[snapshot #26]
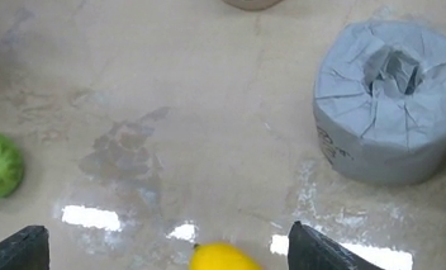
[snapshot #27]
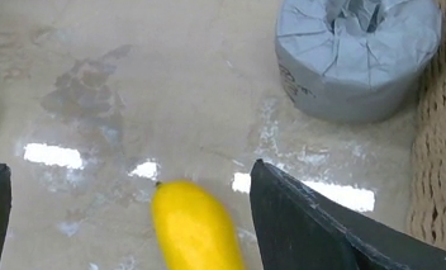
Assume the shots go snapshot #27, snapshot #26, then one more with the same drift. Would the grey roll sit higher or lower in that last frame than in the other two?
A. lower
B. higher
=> A.
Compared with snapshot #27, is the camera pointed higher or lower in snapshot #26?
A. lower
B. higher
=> B.
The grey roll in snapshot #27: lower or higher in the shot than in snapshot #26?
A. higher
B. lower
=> A.
